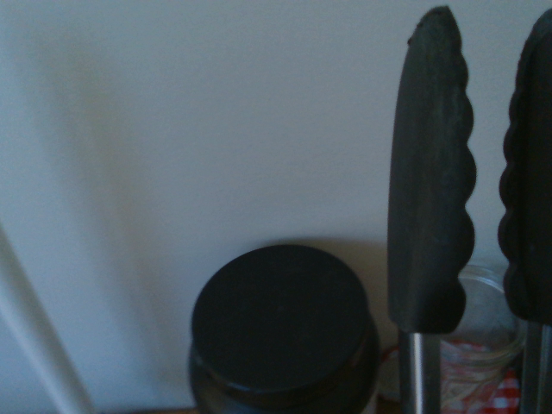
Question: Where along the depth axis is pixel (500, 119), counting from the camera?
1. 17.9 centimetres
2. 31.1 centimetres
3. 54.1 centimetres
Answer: 2. 31.1 centimetres

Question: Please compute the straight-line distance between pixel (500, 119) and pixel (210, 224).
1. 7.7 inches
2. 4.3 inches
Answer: 1. 7.7 inches

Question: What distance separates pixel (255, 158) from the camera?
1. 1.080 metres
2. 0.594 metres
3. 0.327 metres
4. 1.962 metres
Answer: 3. 0.327 metres

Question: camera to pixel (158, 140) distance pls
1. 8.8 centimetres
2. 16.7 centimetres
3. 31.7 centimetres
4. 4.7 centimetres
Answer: 3. 31.7 centimetres

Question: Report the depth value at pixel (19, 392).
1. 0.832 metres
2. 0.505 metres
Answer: 2. 0.505 metres

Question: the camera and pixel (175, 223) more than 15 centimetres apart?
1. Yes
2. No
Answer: 1. Yes

